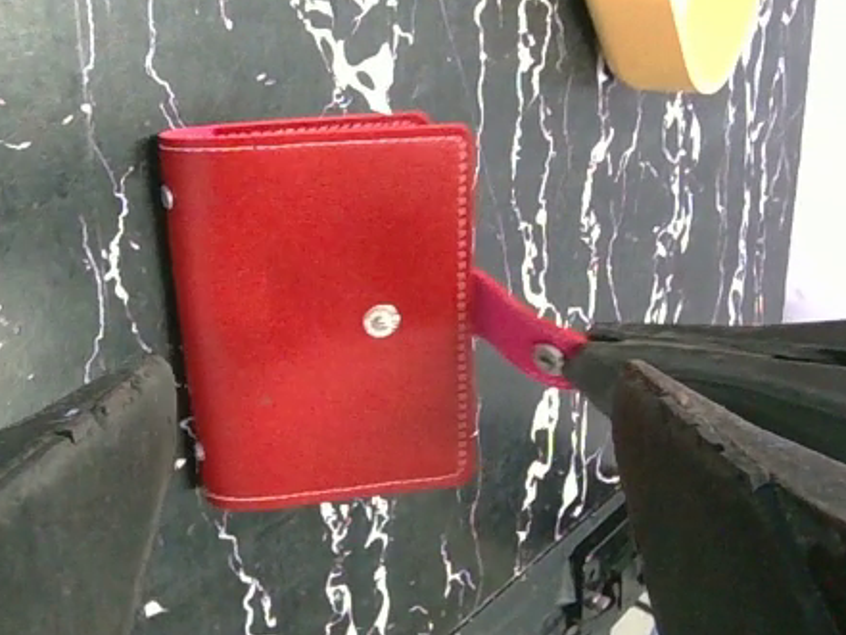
- side offset the red cover @ (319, 217) (millimetres): left 19
- the red cover @ (319, 217) camera depth (millimetres): 210
